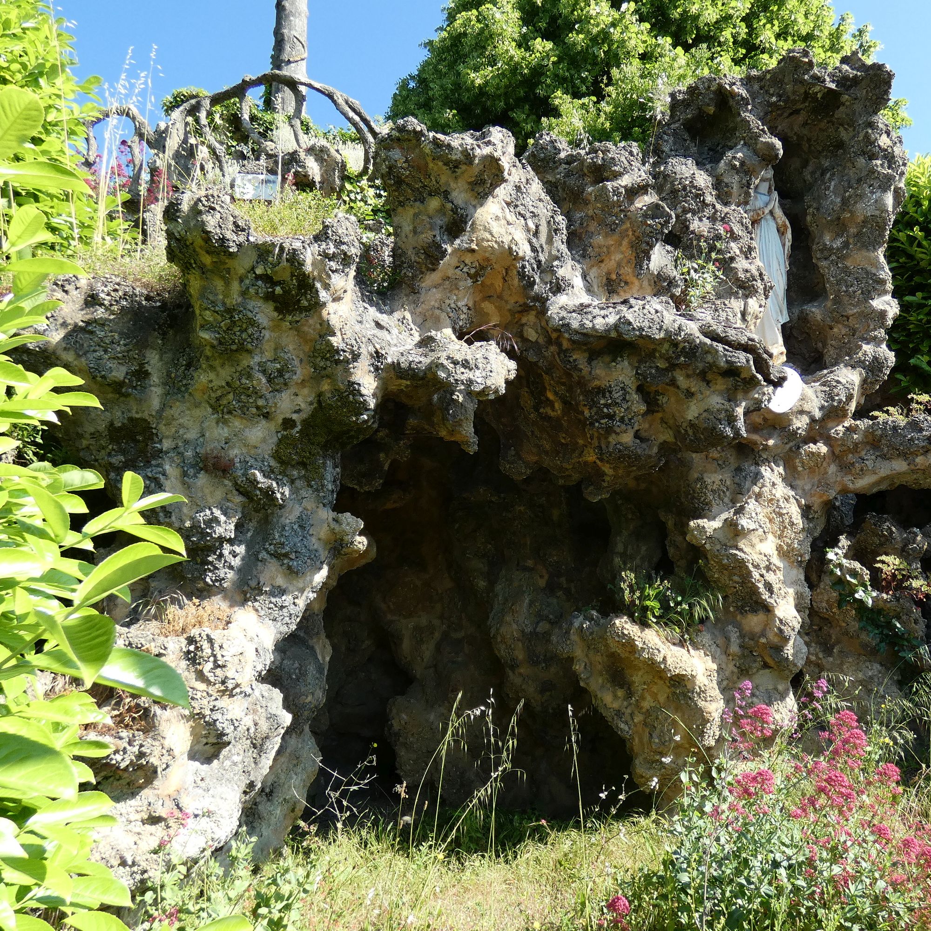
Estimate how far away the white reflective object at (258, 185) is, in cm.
513.7
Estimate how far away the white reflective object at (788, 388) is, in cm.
557.0
